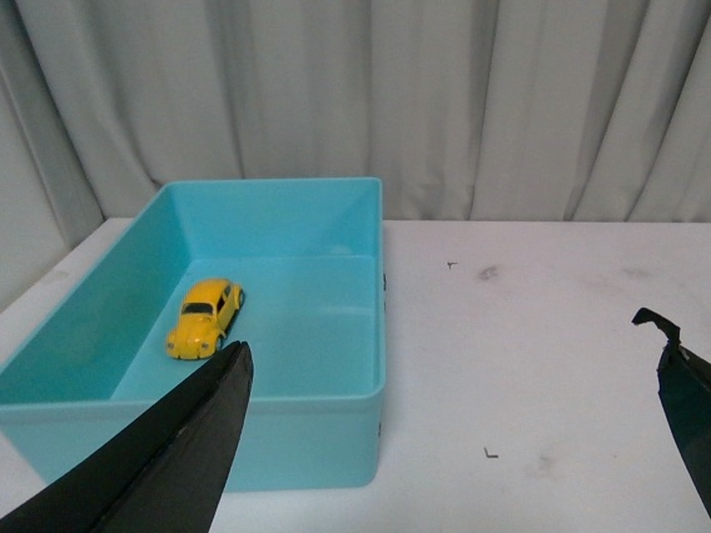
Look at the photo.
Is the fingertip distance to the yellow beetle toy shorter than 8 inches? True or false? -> False
